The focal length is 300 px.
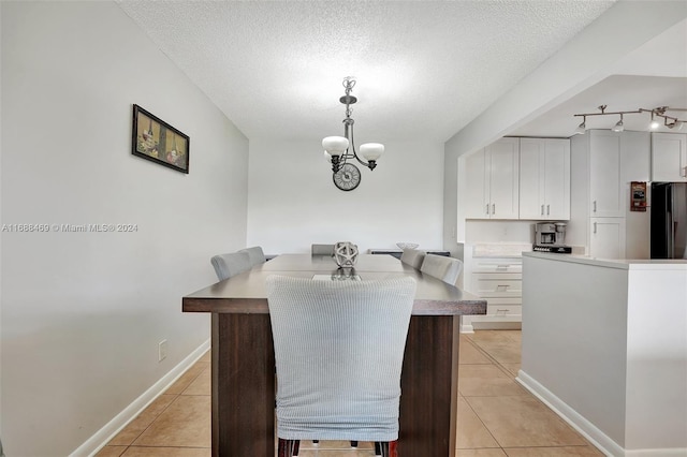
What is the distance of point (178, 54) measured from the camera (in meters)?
2.08

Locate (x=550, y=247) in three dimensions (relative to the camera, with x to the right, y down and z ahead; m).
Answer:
(2.28, 0.21, 3.30)

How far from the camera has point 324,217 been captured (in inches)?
165

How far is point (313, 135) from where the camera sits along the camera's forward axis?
3939 mm

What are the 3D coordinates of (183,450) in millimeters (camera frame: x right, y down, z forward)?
(-823, 1137, 1532)

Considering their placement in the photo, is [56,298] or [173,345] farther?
[173,345]

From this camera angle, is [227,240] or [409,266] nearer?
[409,266]

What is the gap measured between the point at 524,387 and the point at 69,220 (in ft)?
9.84

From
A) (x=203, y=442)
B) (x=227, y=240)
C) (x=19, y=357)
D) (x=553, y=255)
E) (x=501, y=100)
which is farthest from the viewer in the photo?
(x=227, y=240)

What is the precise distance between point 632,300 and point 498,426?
1.01m

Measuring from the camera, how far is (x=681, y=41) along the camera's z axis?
146 centimetres

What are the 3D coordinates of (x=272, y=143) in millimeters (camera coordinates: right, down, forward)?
(-998, -1193, 4176)

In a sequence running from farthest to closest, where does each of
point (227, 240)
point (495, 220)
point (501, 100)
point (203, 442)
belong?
point (495, 220) > point (227, 240) > point (501, 100) > point (203, 442)

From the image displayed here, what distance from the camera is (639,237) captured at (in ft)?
11.4

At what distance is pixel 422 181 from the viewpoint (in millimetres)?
4203

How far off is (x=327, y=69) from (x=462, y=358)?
2714mm

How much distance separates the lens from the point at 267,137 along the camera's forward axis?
409 cm

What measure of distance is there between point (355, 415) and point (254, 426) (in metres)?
0.50

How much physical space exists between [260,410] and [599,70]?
2455mm

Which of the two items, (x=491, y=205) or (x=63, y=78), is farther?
(x=491, y=205)

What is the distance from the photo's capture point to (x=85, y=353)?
148 centimetres

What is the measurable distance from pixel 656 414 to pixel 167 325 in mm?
2906

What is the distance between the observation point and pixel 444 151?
4176 mm
